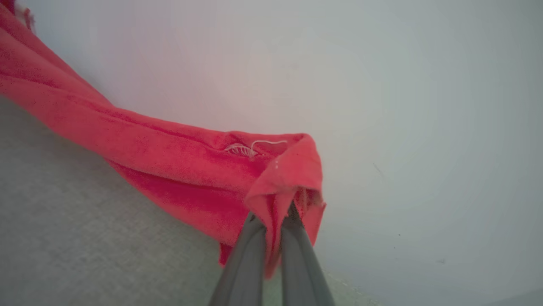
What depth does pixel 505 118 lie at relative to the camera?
169 millimetres

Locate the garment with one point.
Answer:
[169, 169]

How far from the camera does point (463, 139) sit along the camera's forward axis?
0.191 meters
